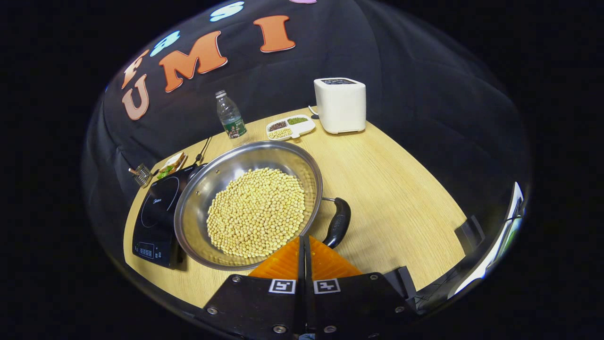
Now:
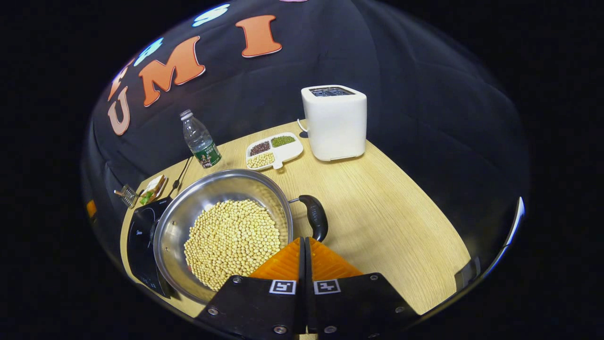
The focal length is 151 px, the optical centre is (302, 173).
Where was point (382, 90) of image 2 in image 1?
[383, 84]
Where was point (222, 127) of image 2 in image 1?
[241, 112]
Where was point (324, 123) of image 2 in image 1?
[332, 105]
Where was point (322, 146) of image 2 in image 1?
[330, 122]
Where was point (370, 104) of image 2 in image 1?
[369, 92]
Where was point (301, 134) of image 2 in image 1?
[312, 116]
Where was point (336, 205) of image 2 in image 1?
[344, 163]
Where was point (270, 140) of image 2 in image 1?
[286, 120]
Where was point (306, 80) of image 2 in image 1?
[316, 73]
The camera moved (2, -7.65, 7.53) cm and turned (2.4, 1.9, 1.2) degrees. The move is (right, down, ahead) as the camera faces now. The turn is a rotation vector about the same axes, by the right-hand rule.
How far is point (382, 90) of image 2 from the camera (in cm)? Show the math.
In image 1: (383, 84)
Lens distortion: too large to triangulate
Estimated depth ≈ 55.2 cm
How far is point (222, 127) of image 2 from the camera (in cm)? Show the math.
In image 1: (241, 112)
Lens distortion: too large to triangulate
Estimated depth ≈ 53.6 cm
